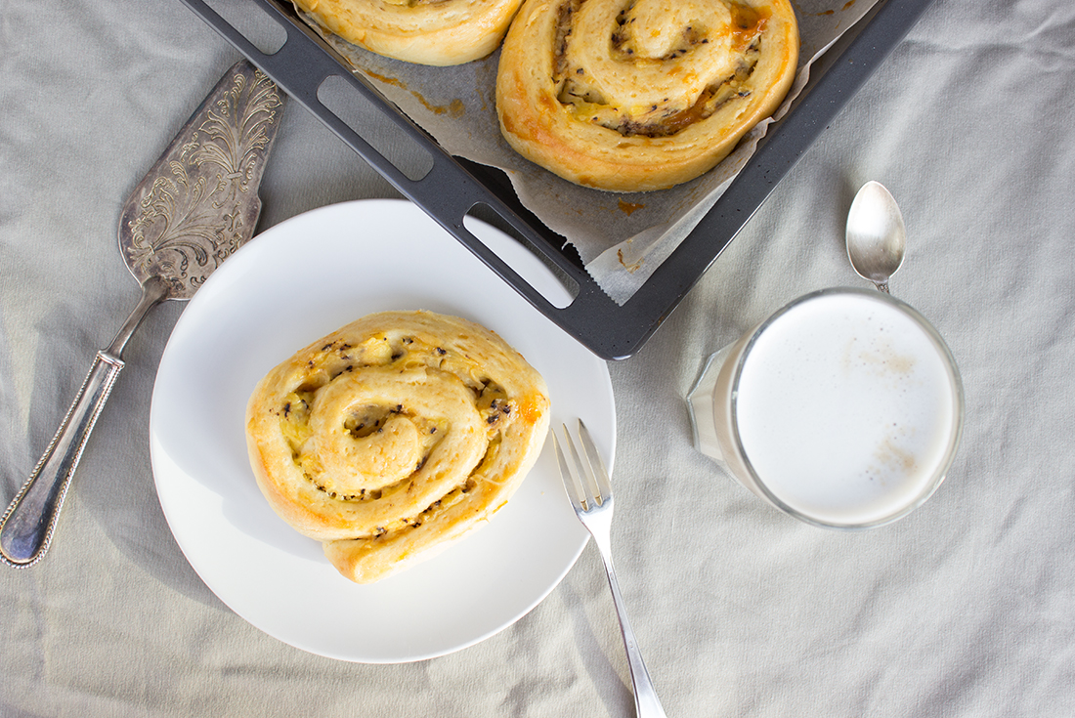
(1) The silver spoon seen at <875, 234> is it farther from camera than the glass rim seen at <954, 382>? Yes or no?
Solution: Yes
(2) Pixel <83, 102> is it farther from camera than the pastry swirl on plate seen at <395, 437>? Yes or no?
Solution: Yes
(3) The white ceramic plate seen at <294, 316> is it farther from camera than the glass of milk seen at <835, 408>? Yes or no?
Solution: Yes
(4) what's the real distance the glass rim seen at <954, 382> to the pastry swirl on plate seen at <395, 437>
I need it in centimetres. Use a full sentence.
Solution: Measured point to point, the glass rim seen at <954, 382> and the pastry swirl on plate seen at <395, 437> are 20.9 centimetres apart.
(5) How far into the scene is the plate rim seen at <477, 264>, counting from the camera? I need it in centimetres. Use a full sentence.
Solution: The plate rim seen at <477, 264> lies at roughly 36.8 centimetres from the camera.
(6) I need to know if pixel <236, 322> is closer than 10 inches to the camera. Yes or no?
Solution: No
